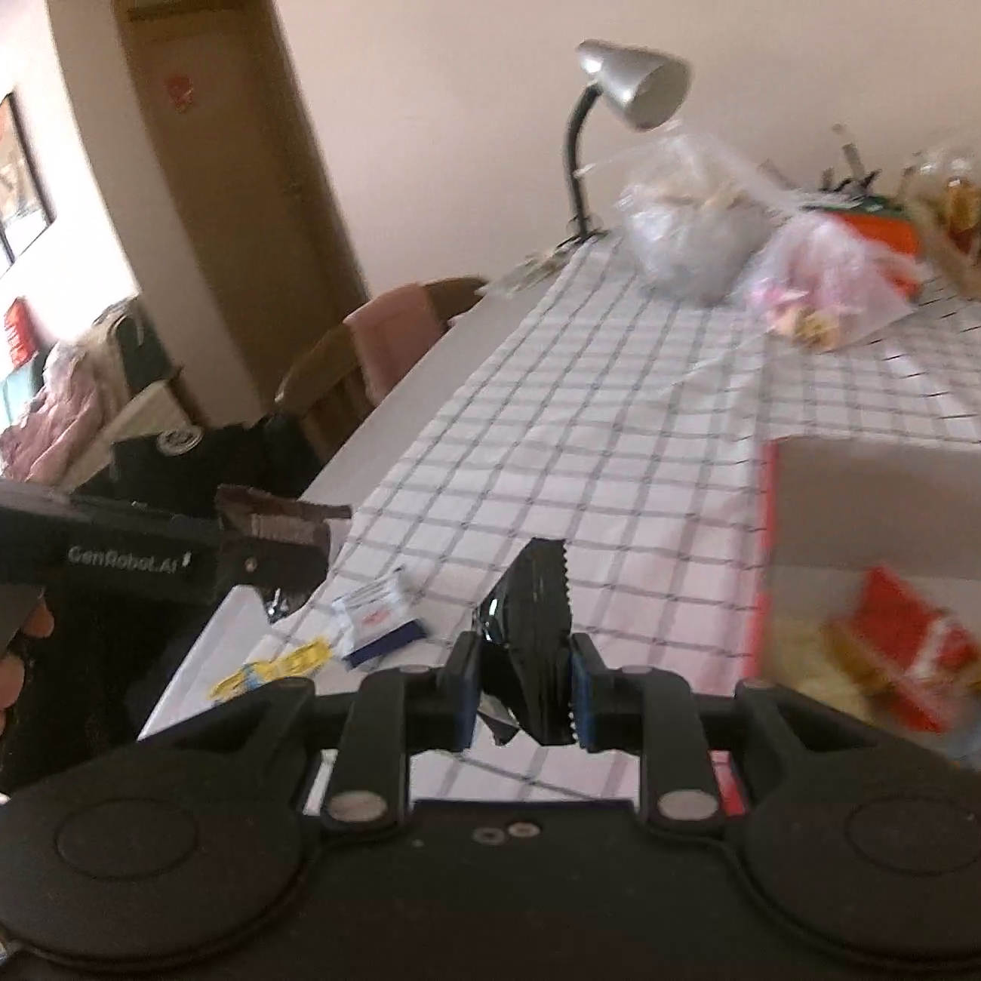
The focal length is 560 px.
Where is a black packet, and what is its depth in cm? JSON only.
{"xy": [522, 621], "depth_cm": 12.7}
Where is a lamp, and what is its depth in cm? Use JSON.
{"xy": [644, 83], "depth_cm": 59.9}
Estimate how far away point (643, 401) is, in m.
0.563
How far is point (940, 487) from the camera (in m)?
0.286
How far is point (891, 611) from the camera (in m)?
0.278
